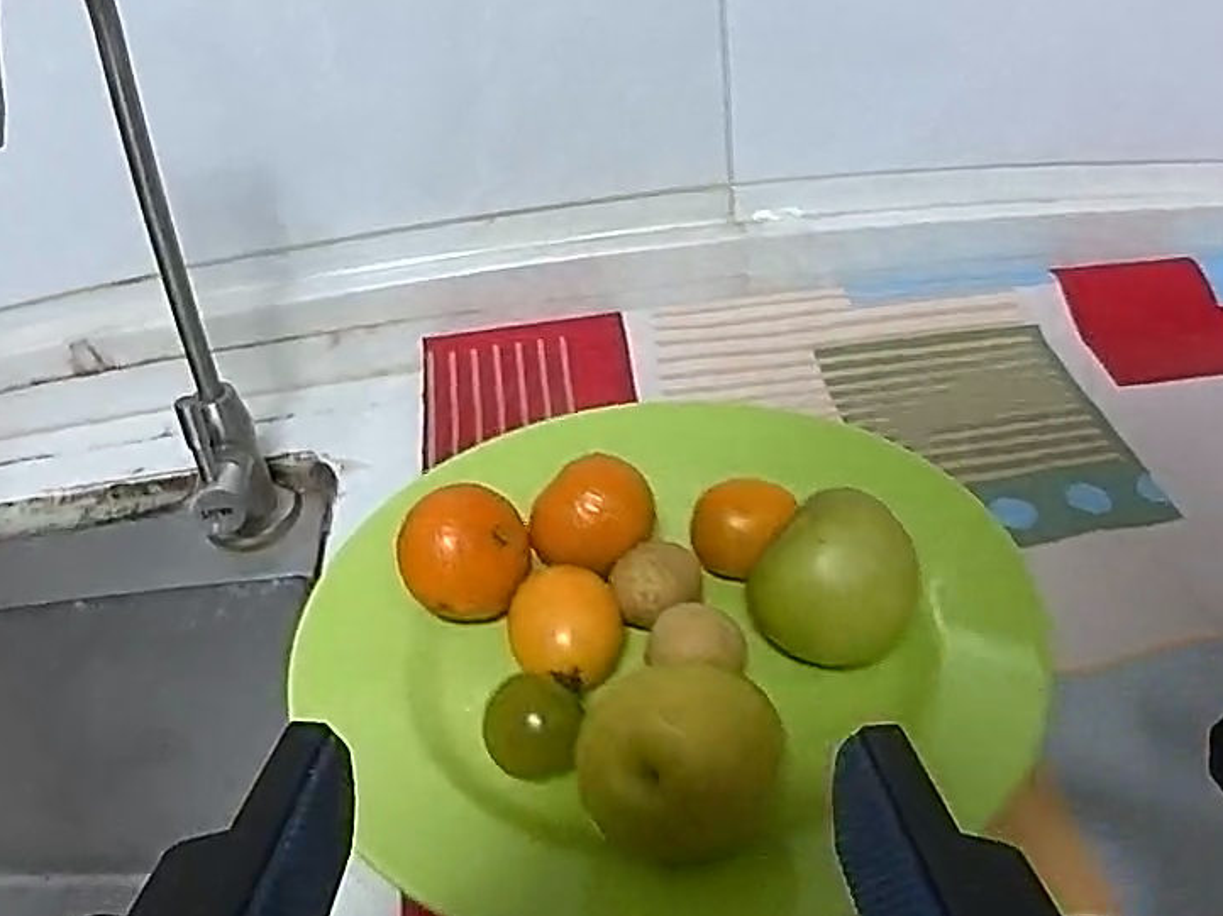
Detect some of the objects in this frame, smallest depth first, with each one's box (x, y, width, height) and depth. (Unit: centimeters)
- green apple: [576, 664, 210, 201], 22.4 cm
- small green fruit: [483, 672, 101, 109], 26.2 cm
- green apple: [745, 488, 176, 181], 27.2 cm
- orange tangerine: [506, 566, 119, 127], 28.4 cm
- orange tangerine: [395, 483, 137, 138], 30.5 cm
- orange tangerine: [691, 477, 107, 104], 31.2 cm
- orange tangerine: [530, 452, 126, 124], 31.2 cm

